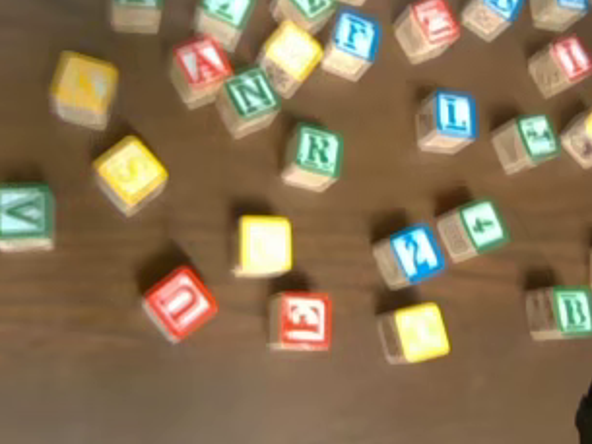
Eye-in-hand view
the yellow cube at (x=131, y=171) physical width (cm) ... 4
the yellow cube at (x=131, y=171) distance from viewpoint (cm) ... 37
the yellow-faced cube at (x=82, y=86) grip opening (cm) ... 4
